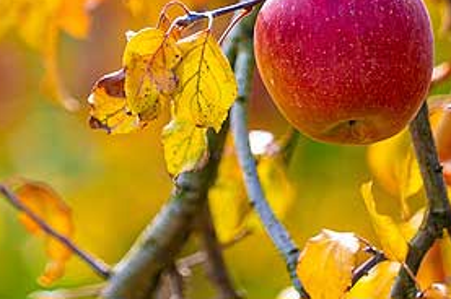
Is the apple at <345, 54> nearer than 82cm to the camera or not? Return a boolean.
False
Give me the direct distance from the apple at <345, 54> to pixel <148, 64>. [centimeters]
About 8.0cm
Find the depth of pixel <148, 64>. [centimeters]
About 100.2cm
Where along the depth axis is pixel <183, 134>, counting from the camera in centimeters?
About 101.3cm
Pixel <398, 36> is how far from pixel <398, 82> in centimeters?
About 1.8cm
